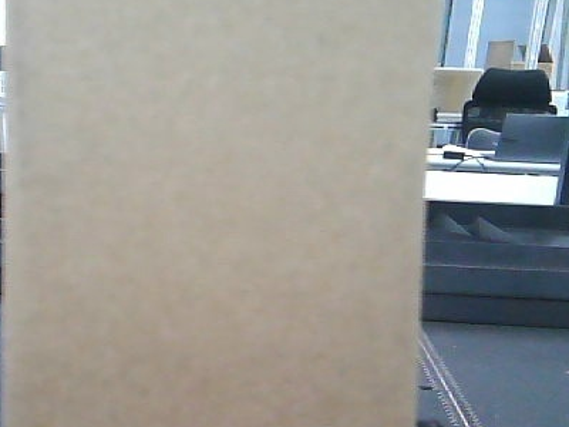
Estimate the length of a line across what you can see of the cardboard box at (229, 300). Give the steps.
Real span ≈ 5.1 cm
Edge pixels: (3, 300), (418, 300)
Apparent span = 418 − 3 = 415 px
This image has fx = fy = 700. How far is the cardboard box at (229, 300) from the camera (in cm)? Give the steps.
Depth = focal length × real span ÷ apparent span = 700 × 5.1 ÷ 415 = 8.6 cm
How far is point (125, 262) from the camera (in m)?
0.09
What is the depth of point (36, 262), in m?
0.09
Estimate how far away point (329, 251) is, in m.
0.08
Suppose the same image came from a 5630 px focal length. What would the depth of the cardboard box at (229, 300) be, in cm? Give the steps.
Depth = focal length × real span ÷ apparent span = 5630 × 5.1 ÷ 415 = 69.2 cm
